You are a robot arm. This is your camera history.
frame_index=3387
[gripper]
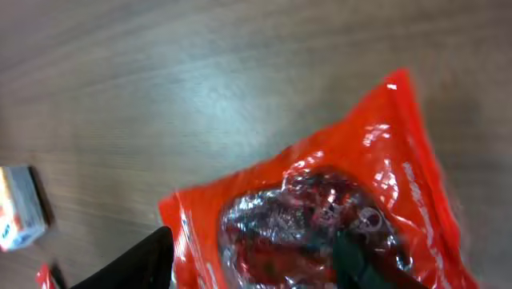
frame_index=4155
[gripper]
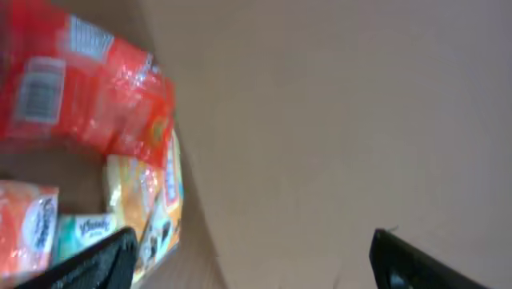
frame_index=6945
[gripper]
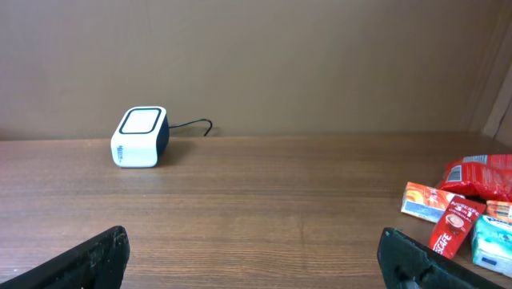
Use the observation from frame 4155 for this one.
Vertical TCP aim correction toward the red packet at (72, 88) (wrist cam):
up
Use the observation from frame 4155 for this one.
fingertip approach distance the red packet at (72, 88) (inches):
4
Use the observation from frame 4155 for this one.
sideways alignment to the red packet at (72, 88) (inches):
left by 5
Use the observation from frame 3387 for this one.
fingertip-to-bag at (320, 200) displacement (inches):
right by 1 / up by 0 / forward by 1
